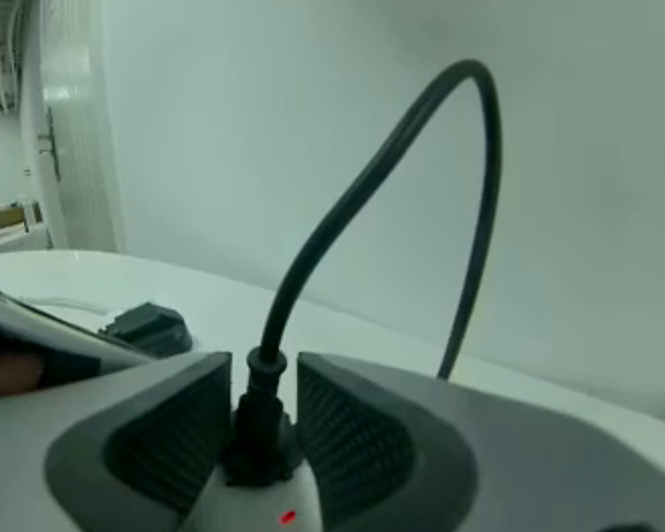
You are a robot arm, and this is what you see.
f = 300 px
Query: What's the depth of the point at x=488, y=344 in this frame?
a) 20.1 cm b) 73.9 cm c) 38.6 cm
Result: a)
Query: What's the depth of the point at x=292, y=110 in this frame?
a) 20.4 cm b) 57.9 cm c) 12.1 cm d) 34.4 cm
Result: a)
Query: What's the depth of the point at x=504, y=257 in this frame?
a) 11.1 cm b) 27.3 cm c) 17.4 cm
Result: c)
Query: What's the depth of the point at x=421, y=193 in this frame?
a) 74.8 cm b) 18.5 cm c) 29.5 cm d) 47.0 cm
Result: b)
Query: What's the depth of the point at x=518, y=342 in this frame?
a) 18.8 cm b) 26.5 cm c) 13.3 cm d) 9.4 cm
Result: a)
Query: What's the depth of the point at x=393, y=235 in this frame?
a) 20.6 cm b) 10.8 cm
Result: a)
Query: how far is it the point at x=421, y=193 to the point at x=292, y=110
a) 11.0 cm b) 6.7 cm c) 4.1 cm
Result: a)
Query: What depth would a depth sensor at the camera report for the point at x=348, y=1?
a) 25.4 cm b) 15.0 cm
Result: b)
